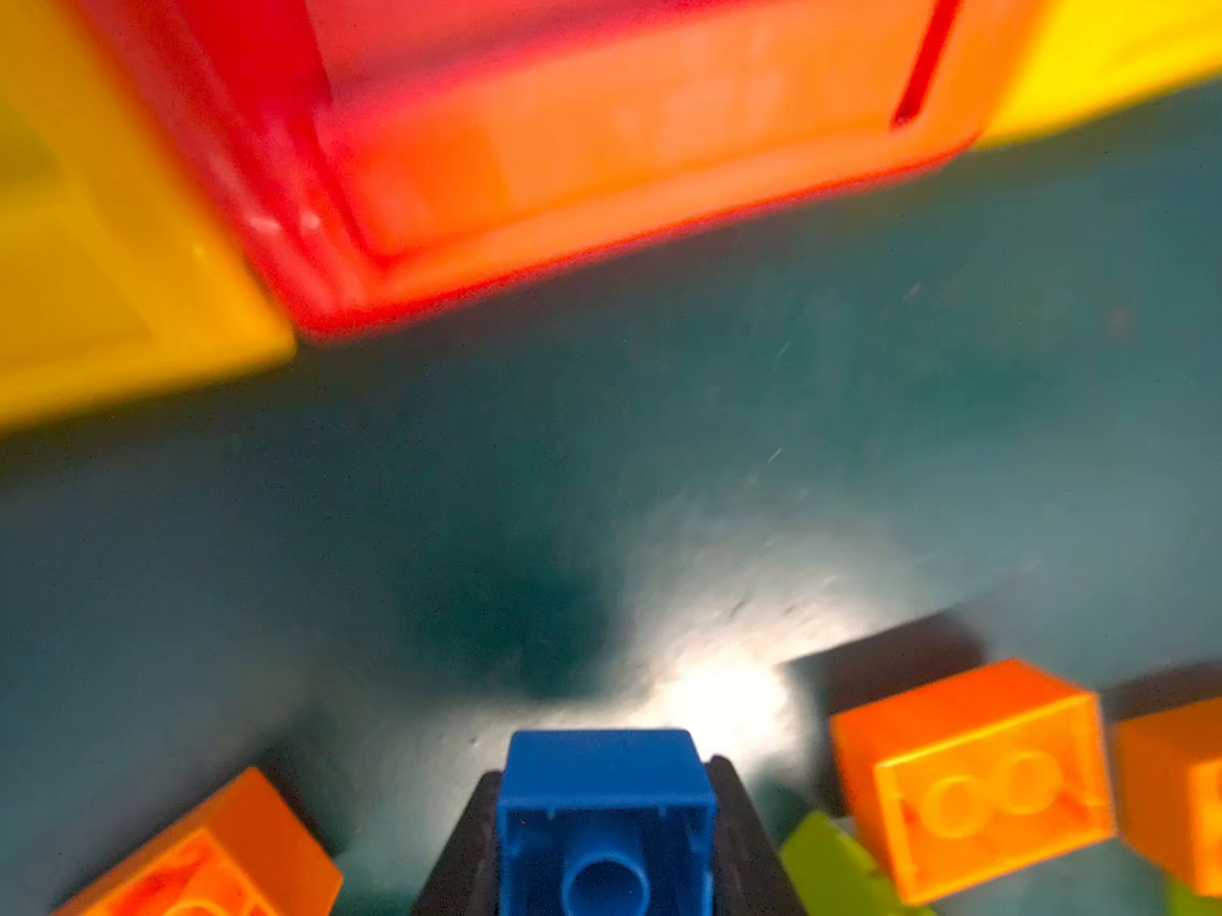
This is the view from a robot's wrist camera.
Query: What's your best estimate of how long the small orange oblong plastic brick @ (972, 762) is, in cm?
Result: 5.6cm
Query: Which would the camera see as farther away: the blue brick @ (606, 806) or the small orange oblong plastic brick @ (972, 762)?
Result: the small orange oblong plastic brick
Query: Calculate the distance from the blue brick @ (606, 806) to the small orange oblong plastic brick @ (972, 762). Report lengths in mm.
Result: 96mm
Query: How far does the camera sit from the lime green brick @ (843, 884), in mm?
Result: 124mm
